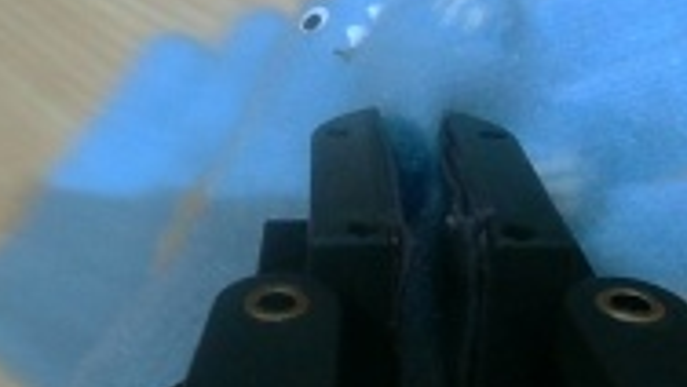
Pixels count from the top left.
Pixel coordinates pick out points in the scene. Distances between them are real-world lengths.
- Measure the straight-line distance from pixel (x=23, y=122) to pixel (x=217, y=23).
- About 65 mm.
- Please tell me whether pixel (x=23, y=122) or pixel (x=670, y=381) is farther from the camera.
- Pixel (x=23, y=122).
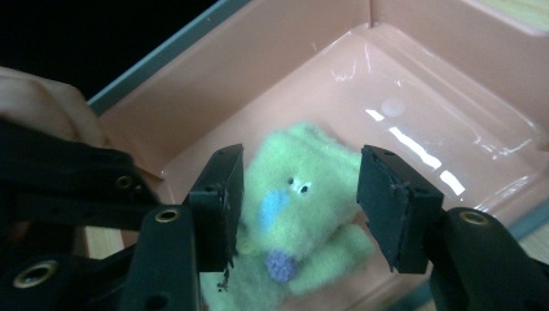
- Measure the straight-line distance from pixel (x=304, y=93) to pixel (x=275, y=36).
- About 51 mm.
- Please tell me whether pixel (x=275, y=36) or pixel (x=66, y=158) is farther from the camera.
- Pixel (x=275, y=36).
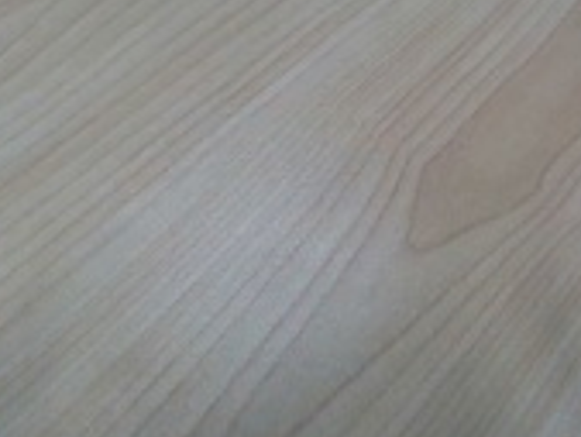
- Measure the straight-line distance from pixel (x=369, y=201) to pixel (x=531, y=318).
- About 40 mm.
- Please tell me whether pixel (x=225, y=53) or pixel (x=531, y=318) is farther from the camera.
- Pixel (x=225, y=53).
